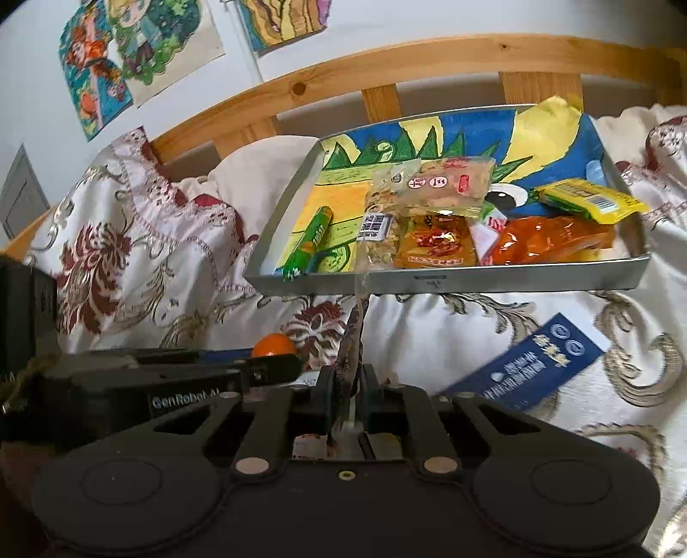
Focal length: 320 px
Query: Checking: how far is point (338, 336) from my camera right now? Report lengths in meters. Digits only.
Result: 0.24
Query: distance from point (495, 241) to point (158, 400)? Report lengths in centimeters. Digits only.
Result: 22
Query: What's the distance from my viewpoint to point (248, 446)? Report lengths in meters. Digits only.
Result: 0.06
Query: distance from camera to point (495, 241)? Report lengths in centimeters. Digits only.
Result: 21
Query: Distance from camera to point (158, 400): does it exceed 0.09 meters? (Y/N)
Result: Y
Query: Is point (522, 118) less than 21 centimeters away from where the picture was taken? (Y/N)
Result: N
